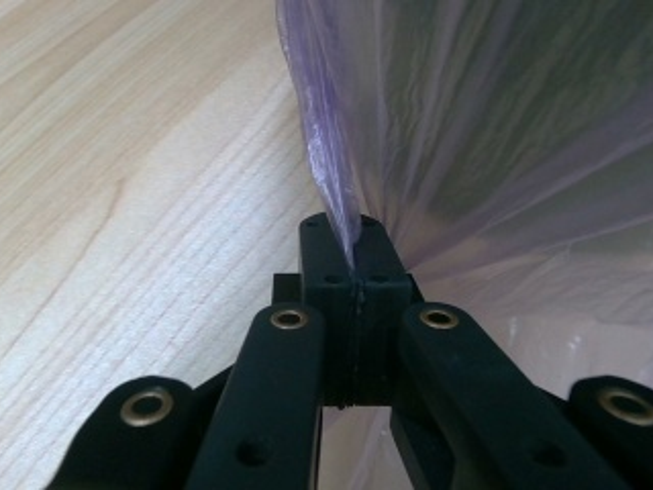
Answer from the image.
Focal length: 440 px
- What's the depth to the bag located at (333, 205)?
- about 0.106 m
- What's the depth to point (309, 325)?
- about 0.074 m
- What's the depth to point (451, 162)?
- about 0.122 m
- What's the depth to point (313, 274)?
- about 0.086 m
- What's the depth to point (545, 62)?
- about 0.131 m
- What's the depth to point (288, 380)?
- about 0.061 m
